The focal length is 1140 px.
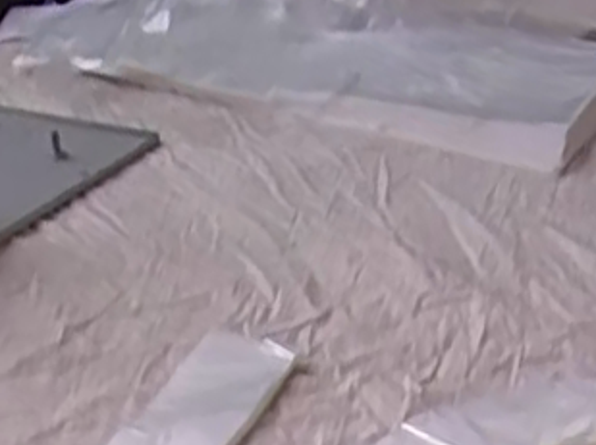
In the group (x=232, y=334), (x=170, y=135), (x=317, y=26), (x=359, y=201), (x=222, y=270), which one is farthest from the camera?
(x=317, y=26)

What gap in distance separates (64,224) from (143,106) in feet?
0.772

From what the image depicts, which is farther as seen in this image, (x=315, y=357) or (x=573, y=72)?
(x=573, y=72)

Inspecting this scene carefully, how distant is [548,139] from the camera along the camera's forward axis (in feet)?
3.189

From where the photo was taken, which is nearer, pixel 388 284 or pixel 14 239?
pixel 388 284

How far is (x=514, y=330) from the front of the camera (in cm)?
72.7

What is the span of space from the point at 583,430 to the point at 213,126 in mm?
538

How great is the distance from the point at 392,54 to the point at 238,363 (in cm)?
55.3

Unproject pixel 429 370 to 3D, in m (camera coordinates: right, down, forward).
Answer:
(0.081, 0.092, 0.704)

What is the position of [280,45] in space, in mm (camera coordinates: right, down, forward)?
(-19, -193, 1234)

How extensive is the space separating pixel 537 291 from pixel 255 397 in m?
0.223

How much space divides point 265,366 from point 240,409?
0.041 meters

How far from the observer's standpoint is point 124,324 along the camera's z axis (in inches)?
29.83

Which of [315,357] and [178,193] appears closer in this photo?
[315,357]

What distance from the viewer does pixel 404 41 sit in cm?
120.0

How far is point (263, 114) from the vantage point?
3.552 ft

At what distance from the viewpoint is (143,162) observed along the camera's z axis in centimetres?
100.4

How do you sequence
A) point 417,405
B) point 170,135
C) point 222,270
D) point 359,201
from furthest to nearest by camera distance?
point 170,135, point 359,201, point 222,270, point 417,405

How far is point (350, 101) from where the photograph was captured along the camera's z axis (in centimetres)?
107.0

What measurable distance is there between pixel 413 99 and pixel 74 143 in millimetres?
318

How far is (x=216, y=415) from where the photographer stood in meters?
0.646

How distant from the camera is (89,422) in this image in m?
0.655

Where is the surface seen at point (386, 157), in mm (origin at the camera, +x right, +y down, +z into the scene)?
(77, -57, 981)
